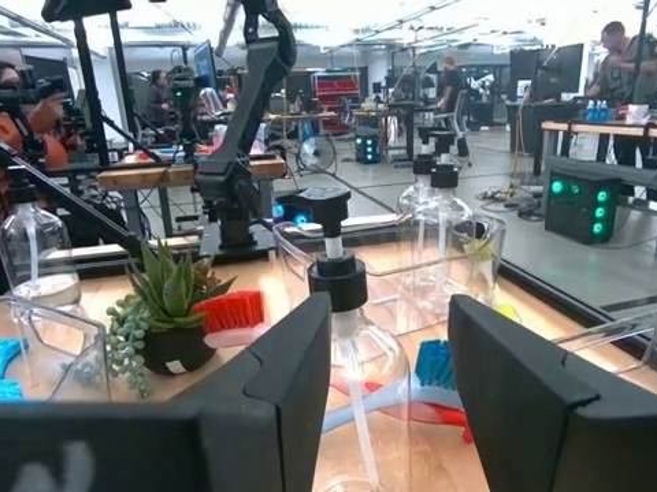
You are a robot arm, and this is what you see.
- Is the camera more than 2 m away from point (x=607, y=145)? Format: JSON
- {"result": true}
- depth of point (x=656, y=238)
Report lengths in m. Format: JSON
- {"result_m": 3.31}
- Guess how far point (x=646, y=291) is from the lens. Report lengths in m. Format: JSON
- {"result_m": 2.47}
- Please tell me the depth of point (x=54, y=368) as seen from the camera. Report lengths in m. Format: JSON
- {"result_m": 0.47}
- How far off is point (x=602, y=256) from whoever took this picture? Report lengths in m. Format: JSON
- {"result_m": 3.02}
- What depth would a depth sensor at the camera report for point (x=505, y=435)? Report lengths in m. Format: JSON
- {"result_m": 0.08}
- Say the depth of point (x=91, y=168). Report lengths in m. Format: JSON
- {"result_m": 2.38}
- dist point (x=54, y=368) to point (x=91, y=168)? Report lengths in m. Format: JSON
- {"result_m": 2.21}
